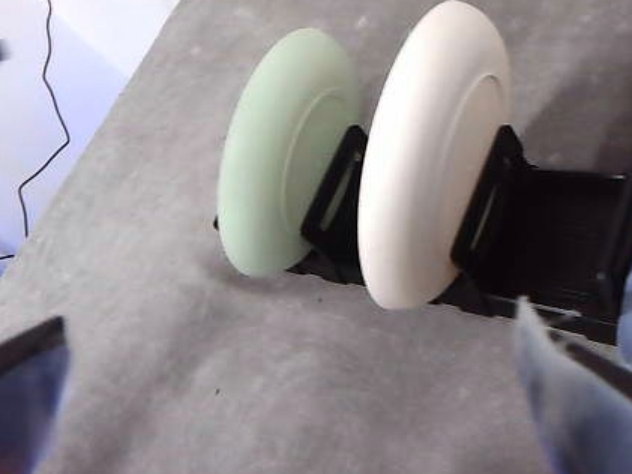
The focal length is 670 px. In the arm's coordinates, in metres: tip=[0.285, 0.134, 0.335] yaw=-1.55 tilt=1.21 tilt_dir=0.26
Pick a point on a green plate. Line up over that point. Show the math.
Green plate: at (287, 149)
Going straight down, the gripper lands: below the image
Gap right in the image ~ -0.111 m
Gap up in the image ~ 0.282 m
Image right, in the arm's axes = (cos(yaw), sin(yaw)) = (cos(-1.55), sin(-1.55)) = (0.021, -1.000)
Image up, in the arm's axes = (-sin(yaw), cos(yaw)) = (1.000, 0.021)
Move = gap right * image right + gap up * image up = -0.111 * (0.021, -1.000) + 0.282 * (1.000, 0.021) = (0.280, 0.117) m
Target = tip + move = (0.285, 0.134) + (0.280, 0.117) = (0.565, 0.251) m
Length of the move = sqrt(0.280**2 + 0.117**2) = 0.303 m
Lined up before moving (within 0.02 m)? 0.303 >= 0.02, so no
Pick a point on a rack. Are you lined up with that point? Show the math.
Rack: at (556, 237)
Going straight down, the gripper lands: below the image
Gap right in the image ~ 0.027 m
Gap up in the image ~ 0.243 m
Image right, in the arm's axes = (cos(yaw), sin(yaw)) = (cos(-1.55), sin(-1.55)) = (0.021, -1.000)
Image up, in the arm's axes = (-sin(yaw), cos(yaw)) = (1.000, 0.021)
Move = gap right * image right + gap up * image up = 0.027 * (0.021, -1.000) + 0.243 * (1.000, 0.021) = (0.244, -0.022) m
Target = tip + move = (0.285, 0.134) + (0.244, -0.022) = (0.529, 0.112) m
Length of the move = sqrt(0.244**2 + (-0.022)**2) = 0.245 m
Lined up (within 0.02 m)? 0.245 >= 0.02, so no
